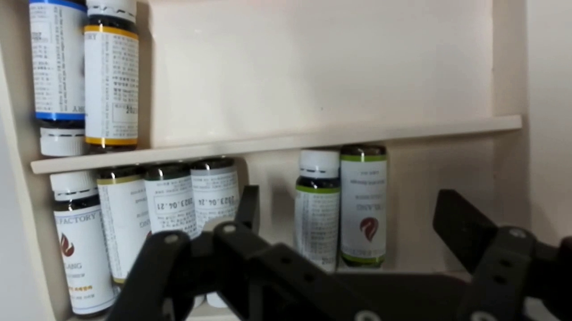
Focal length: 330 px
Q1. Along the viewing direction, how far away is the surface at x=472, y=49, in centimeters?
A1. About 17.5 centimeters from the camera.

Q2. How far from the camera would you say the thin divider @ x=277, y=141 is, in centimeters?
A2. Approximately 16.1 centimeters.

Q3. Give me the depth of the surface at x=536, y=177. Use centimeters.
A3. It's about 15.9 centimeters away.

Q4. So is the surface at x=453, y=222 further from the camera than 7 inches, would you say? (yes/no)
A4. No.

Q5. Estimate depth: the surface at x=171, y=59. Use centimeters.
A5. It's about 17.7 centimeters away.

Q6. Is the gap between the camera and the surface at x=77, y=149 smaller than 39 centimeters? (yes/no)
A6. Yes.

